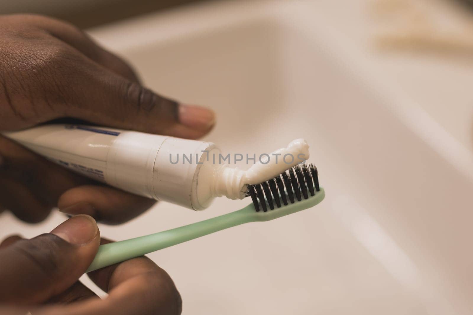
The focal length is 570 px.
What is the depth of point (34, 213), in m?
0.28
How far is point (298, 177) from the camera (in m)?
0.22
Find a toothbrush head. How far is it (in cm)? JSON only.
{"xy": [286, 192], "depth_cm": 22.0}
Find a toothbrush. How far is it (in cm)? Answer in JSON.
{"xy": [262, 196], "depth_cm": 21.5}
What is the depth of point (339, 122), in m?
0.33
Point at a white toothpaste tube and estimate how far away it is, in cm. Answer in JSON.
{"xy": [155, 162], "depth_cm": 21.5}
